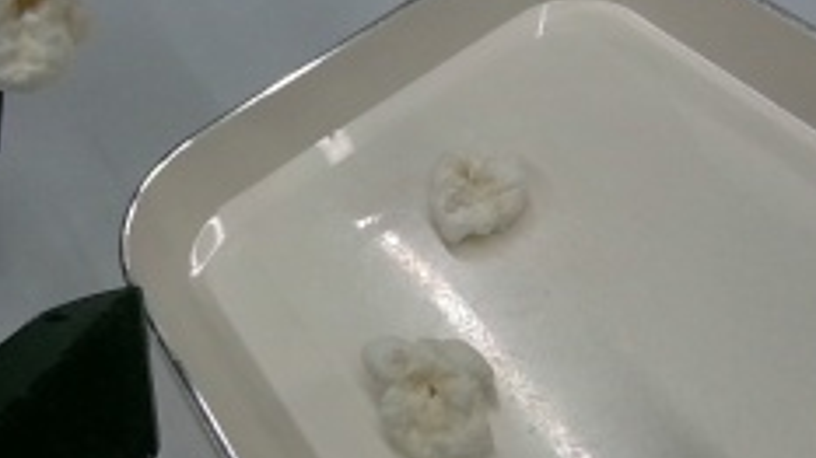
Before I do anything, I need to know how wide the fluffy white cotton wad at (x=474, y=197) is. Answer in cm. Answer in JSON.
=> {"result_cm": 2.0}
How much distance separates the camera from the tray? Answer in cm. Answer in JSON.
=> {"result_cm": 16.6}
